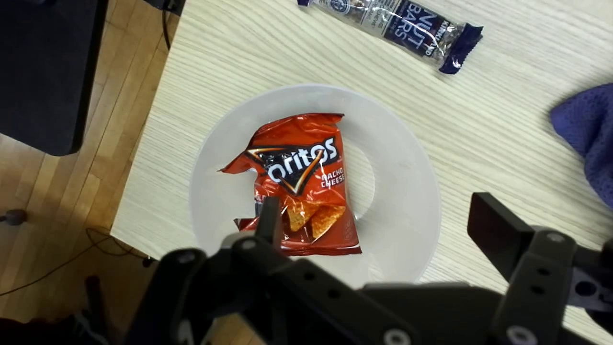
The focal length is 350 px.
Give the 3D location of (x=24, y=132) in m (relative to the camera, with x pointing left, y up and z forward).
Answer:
(0.311, 0.040, 0.382)

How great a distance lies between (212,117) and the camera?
1.190ft

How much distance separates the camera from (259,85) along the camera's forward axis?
347 mm

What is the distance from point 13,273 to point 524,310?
75.72 inches

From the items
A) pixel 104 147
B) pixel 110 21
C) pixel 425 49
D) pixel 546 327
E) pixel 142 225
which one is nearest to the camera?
pixel 546 327

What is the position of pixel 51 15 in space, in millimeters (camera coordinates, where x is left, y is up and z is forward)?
(256, 152, 347)

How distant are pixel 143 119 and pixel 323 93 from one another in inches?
43.18

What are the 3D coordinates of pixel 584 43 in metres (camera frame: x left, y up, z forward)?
(-0.230, 0.105, 0.293)

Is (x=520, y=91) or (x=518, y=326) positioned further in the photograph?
(x=520, y=91)

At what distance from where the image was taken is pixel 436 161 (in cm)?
33.6

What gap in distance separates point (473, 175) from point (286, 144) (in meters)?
0.183

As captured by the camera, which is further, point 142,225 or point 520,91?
point 142,225

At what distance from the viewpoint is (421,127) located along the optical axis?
33.1 centimetres

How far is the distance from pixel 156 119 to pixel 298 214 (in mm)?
188

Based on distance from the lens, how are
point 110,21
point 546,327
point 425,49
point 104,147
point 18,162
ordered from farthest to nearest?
point 18,162 → point 104,147 → point 110,21 → point 425,49 → point 546,327

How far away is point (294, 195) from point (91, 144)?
4.029 ft

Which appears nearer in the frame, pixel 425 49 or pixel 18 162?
pixel 425 49

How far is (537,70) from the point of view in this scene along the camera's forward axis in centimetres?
30.3

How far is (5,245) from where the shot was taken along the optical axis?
4.677 feet

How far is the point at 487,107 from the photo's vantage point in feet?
1.040

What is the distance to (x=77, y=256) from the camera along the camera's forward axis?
54.08 inches

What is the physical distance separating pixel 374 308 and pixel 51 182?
159.0cm

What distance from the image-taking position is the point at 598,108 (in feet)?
0.935
